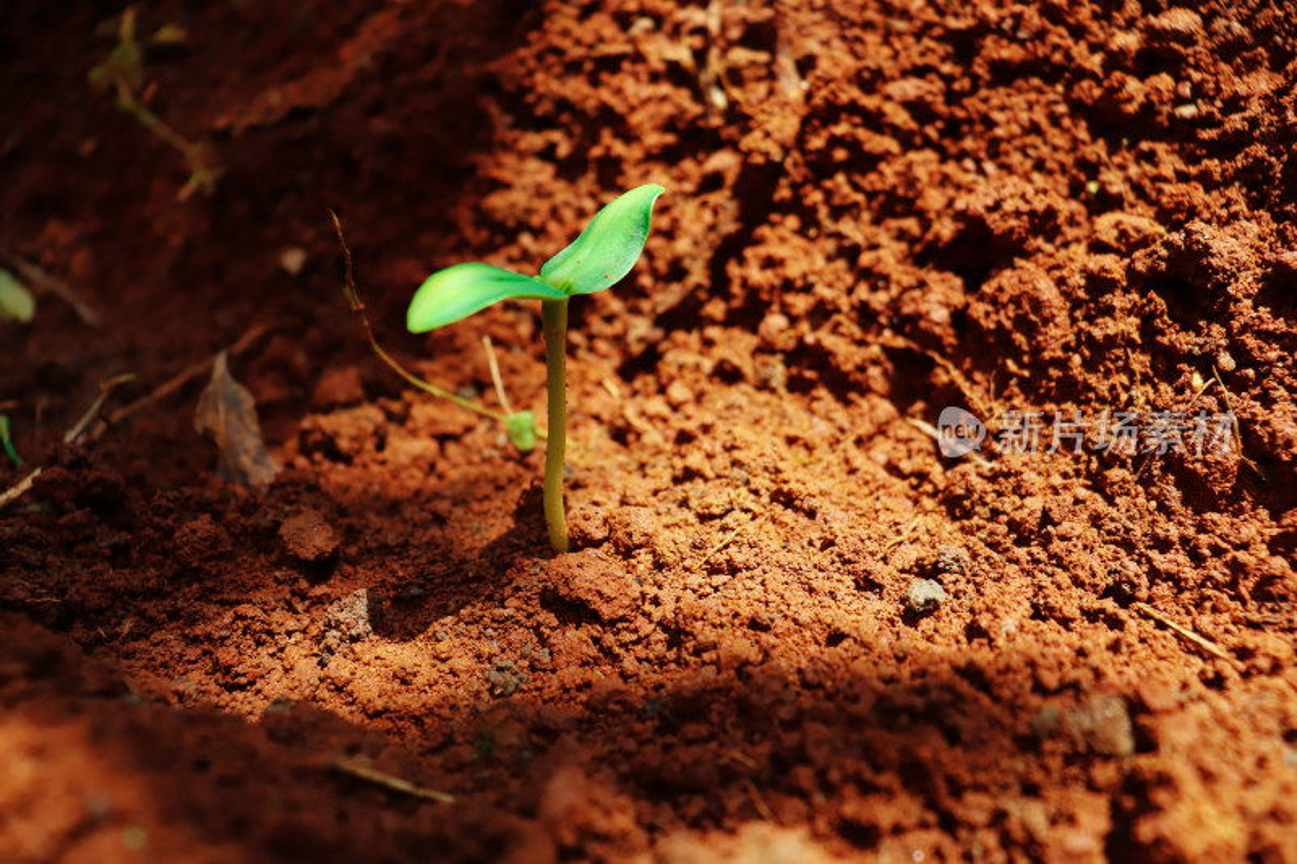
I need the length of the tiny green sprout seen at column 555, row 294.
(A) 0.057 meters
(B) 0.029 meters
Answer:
(A)
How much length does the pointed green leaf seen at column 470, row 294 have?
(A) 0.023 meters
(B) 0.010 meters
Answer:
(A)
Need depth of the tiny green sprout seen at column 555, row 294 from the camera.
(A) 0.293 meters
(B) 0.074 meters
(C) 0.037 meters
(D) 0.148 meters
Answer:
(D)
